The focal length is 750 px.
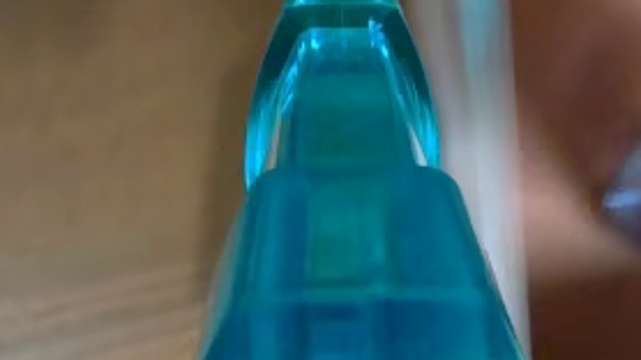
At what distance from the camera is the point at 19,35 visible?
10.70 inches

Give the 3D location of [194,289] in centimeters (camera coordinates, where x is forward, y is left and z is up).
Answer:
(29.7, 4.9, -4.3)

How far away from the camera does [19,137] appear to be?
28.1 centimetres

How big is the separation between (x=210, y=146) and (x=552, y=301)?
15.0 centimetres

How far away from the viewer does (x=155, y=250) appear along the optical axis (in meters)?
0.292

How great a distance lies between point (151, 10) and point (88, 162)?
0.061 meters

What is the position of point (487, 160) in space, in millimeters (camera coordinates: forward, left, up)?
(285, -65, 7)

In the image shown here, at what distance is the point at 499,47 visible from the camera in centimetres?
27.5

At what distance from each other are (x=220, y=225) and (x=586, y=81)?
0.150 m

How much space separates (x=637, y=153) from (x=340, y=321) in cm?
24.6

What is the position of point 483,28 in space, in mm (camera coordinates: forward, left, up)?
(273, -60, 55)

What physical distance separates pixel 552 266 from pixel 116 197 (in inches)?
6.80

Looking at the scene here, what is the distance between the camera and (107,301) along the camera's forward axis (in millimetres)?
297

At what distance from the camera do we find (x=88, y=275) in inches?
11.58

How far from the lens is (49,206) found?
28.7 cm

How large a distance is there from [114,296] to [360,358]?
0.241 m

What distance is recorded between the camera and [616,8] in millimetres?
273

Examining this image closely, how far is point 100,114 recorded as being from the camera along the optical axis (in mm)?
279
